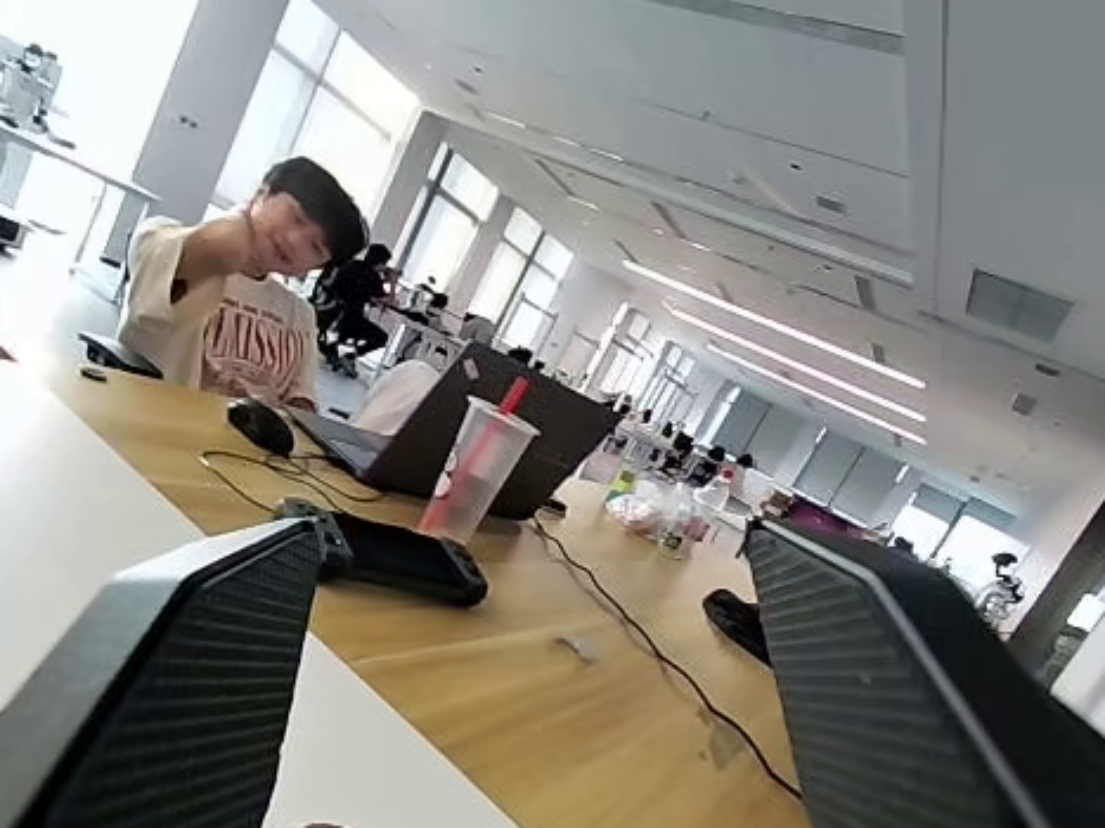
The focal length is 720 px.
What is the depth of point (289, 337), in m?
1.49
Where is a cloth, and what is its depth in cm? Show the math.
Pixel: (235, 334)
Endpoints: (129, 290), (315, 337)
Span in pixels = √((315 - 129)² + (337 - 290)²) = 192 px
Real span ≈ 36.2 cm
Depth = focal length × real span / span in pixels = 720 × 36.2 / 192 = 135.8 cm
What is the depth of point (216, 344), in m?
1.33
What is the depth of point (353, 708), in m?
0.45
